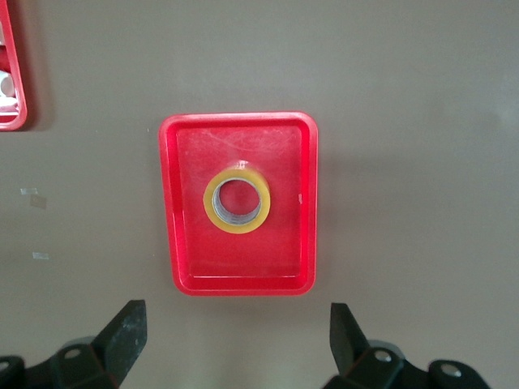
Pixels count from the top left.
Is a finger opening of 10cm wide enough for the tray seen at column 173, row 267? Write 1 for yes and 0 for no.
0
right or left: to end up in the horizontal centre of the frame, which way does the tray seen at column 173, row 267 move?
right
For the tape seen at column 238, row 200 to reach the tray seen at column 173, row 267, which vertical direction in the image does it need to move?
down
